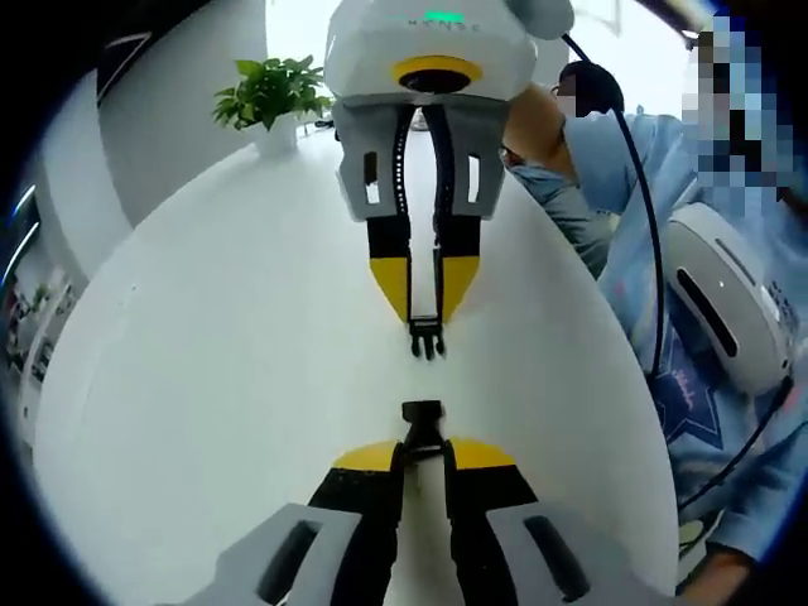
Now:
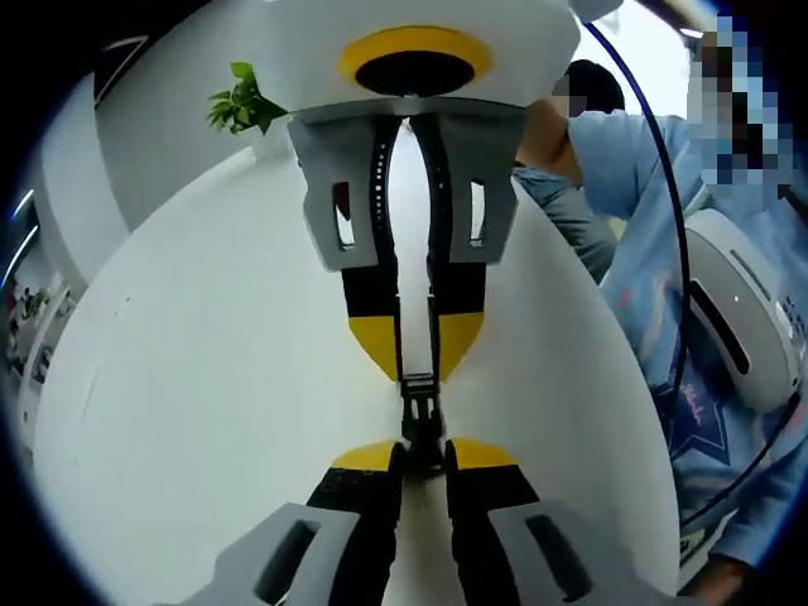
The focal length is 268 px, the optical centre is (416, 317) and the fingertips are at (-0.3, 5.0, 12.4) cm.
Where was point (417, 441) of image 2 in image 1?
[418, 423]
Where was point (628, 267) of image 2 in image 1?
[621, 260]
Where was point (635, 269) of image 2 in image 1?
[628, 262]
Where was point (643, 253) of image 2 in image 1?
[634, 246]
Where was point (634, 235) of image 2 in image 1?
[626, 229]
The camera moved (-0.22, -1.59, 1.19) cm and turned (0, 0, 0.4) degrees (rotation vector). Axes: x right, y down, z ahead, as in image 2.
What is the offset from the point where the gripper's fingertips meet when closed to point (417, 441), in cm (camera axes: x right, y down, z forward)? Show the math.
In image 1: (418, 423)
Lens distortion: too large to triangulate
Depth ~ 12.3 cm
Right of the camera ~ 0.1 cm
Down from the camera ~ 6.1 cm
From the fingertips = (right, down, depth) - fingertips = (0.1, 6.1, 12.3) - (-0.3, 5.0, 12.4) = (0.4, 1.1, -0.1) cm
Between the fingers? maybe
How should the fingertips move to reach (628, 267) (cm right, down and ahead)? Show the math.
In image 1: (621, 260)
Lens distortion: too large to triangulate
Depth ~ 20.1 cm
Right of the camera ~ 21.0 cm
Down from the camera ~ -5.0 cm
From the fingertips = (right, down, depth) - fingertips = (21.0, -5.0, 20.1) - (-0.3, 5.0, 12.4) = (21.3, -10.0, 7.7) cm
Between the fingers? no
